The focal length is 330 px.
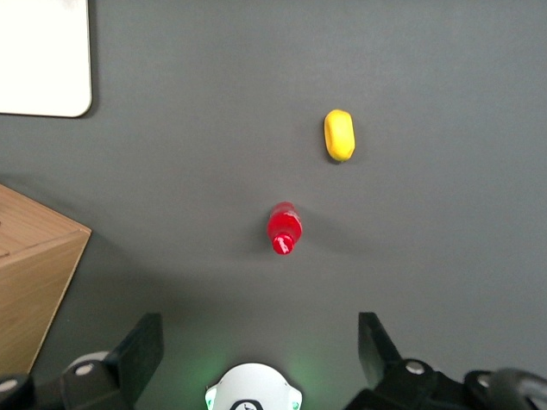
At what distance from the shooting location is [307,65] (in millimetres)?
557

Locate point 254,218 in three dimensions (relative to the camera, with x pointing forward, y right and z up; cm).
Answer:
(60.3, -3.5, -2.4)

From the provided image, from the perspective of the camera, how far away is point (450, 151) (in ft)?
1.881

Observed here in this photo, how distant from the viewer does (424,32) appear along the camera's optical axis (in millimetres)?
543

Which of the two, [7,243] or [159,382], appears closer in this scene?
[7,243]

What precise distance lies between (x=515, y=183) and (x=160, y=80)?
2.121 feet

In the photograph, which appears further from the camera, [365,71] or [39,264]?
[365,71]

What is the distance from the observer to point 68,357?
66.0cm

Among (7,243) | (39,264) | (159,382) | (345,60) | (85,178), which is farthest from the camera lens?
(159,382)

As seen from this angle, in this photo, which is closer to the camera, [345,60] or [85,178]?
[345,60]

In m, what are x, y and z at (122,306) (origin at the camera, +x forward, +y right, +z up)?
(0.639, -0.291, -0.195)

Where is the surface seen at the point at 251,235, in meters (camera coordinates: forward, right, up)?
(0.609, -0.040, -0.056)

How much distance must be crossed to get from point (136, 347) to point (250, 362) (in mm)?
589

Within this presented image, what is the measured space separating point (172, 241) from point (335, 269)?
0.305m

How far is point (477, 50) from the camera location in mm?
545

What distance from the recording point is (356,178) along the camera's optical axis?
23.07 inches

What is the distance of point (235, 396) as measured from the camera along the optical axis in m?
0.576

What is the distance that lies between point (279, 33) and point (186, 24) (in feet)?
0.511

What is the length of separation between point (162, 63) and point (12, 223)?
1.140ft

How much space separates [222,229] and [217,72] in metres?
0.273

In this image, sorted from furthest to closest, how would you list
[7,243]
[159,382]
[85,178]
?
[159,382] → [85,178] → [7,243]

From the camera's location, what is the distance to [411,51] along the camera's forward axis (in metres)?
0.549

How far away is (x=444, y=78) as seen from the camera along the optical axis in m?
0.554
